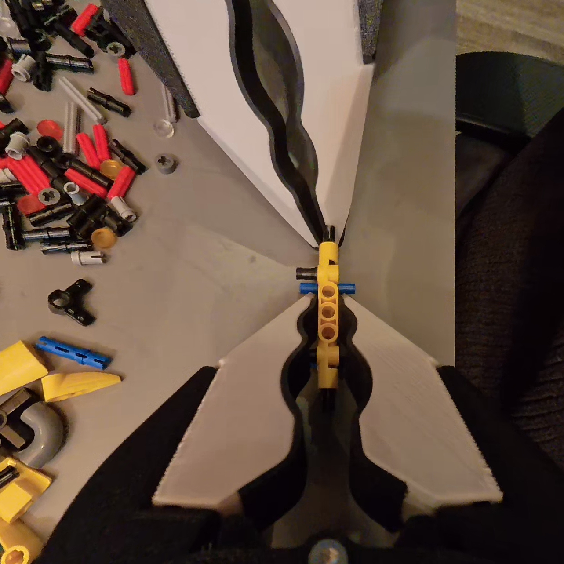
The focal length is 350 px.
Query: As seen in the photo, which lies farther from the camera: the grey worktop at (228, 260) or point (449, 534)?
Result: grey worktop at (228, 260)
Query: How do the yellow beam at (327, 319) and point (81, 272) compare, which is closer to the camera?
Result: yellow beam at (327, 319)
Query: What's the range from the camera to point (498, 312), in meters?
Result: 0.178
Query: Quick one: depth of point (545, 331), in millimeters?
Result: 154
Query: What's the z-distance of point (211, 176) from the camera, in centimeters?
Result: 17.3
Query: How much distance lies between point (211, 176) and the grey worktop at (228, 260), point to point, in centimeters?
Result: 4.0
